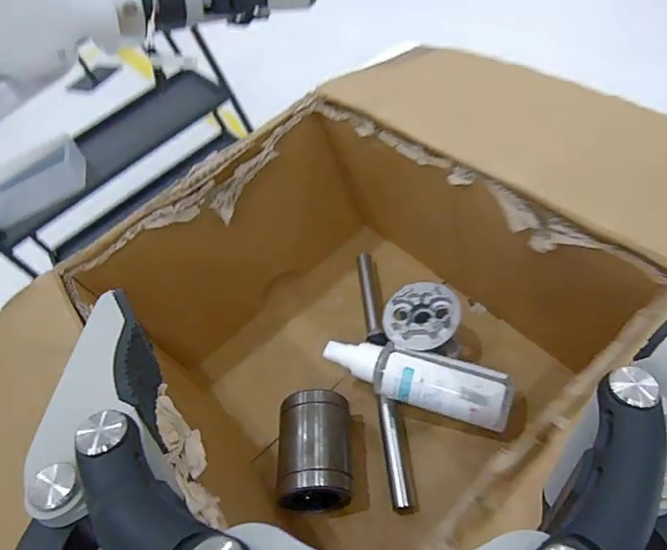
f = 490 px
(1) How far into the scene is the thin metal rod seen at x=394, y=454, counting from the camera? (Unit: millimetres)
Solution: I'd say 343 millimetres.
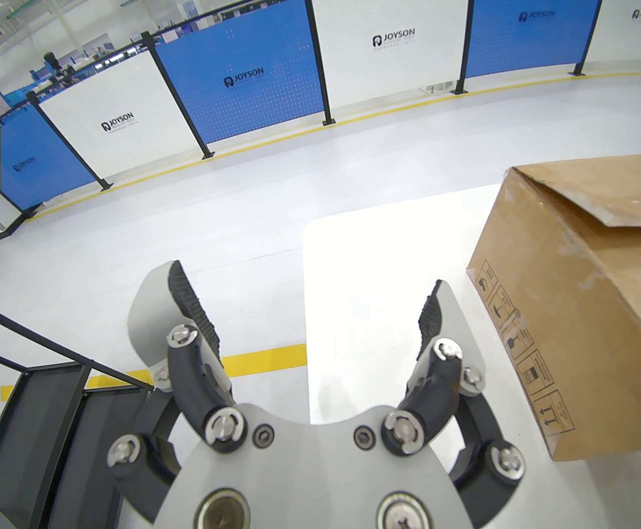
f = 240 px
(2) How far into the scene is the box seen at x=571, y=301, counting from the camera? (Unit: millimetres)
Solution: I'd say 173 millimetres.
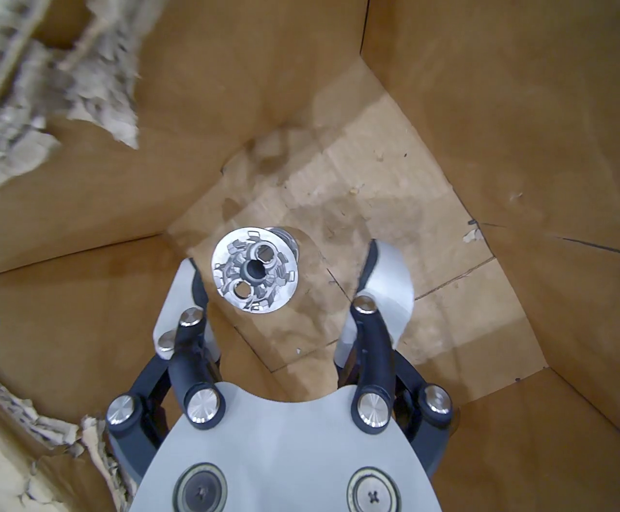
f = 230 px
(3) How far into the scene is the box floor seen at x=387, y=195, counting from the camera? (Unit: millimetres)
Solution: I'd say 176 millimetres.
